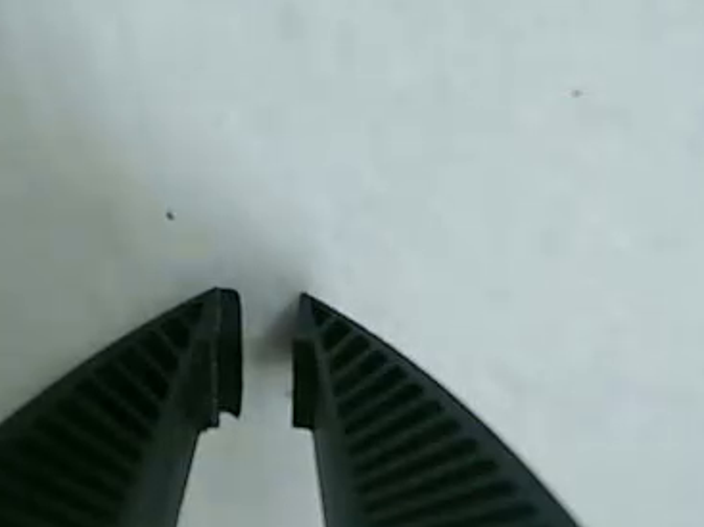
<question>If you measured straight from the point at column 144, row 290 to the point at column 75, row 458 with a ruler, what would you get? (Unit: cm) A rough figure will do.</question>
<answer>Roughly 4 centimetres.</answer>
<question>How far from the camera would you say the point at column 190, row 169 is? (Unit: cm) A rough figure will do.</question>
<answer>The point at column 190, row 169 sits about 12 centimetres away.</answer>
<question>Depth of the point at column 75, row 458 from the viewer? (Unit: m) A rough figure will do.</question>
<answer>Roughly 0.09 metres.</answer>
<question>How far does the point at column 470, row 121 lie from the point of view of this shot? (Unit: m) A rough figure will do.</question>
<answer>I'd estimate 0.12 metres.</answer>
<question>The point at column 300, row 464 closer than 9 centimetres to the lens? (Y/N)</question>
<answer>N</answer>
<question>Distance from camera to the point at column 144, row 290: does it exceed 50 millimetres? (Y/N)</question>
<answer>Y</answer>
